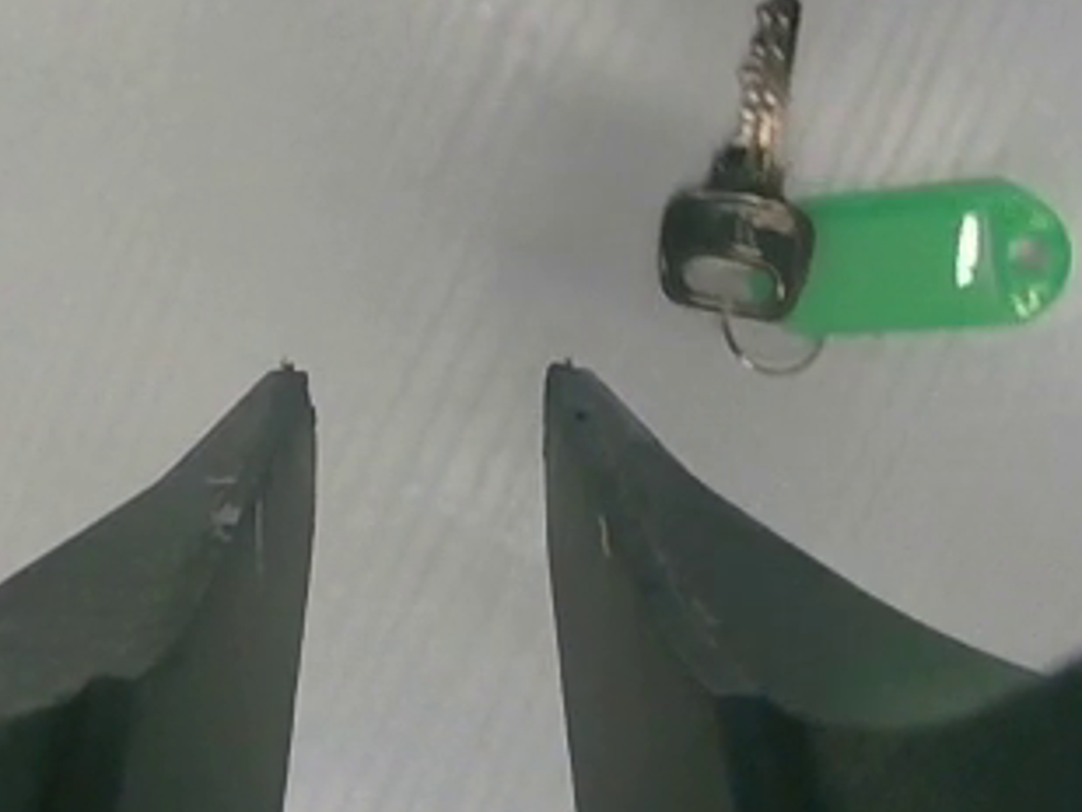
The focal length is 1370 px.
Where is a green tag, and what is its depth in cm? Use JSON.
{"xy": [929, 257], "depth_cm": 21.7}
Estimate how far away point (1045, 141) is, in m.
0.22
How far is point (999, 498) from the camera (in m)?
0.23
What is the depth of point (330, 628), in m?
0.25
